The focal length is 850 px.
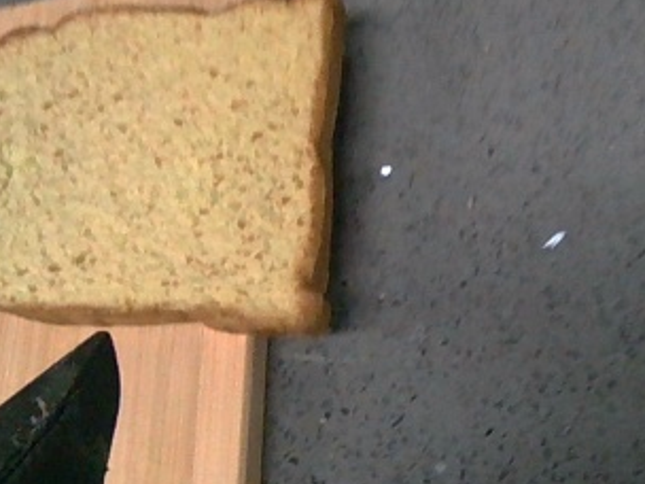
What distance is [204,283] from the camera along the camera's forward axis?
261 millimetres

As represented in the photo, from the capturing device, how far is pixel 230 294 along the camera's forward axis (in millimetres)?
257

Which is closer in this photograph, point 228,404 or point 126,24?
point 228,404

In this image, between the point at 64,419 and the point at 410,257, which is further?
the point at 410,257

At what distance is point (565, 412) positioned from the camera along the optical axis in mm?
248

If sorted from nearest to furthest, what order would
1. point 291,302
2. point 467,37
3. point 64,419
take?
point 64,419 < point 291,302 < point 467,37

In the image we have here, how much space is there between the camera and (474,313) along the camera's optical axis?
264mm

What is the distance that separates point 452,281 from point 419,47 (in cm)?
8.6

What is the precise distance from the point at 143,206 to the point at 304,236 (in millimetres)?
56

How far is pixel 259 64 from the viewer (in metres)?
0.277

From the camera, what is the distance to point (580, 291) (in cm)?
25.6

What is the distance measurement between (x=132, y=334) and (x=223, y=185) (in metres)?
0.058

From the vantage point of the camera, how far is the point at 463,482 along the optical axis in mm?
251

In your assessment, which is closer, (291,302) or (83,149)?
(291,302)

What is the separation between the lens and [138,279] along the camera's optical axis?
0.268 meters

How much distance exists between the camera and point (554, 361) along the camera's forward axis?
0.830ft

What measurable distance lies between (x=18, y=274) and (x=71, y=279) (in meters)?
0.019

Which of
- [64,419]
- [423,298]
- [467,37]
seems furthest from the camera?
[467,37]

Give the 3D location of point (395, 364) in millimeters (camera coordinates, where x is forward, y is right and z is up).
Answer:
(267, 23, -38)

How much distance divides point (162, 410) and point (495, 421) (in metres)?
0.102

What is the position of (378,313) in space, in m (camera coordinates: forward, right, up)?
(0.273, 0.018, -0.022)

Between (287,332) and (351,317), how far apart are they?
3.0 centimetres

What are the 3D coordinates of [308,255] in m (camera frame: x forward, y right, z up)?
(0.253, -0.004, -0.004)
